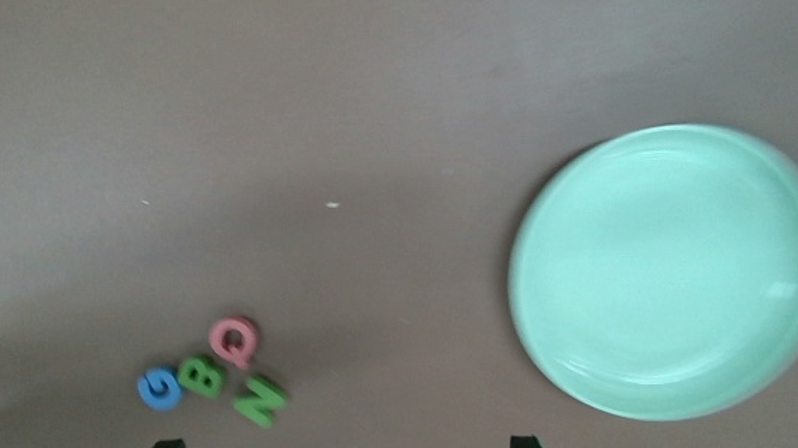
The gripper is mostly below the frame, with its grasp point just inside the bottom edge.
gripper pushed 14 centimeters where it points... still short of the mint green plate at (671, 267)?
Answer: yes
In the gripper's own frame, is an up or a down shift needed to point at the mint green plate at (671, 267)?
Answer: up
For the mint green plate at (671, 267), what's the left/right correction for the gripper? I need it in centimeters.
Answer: right 20.9 centimeters
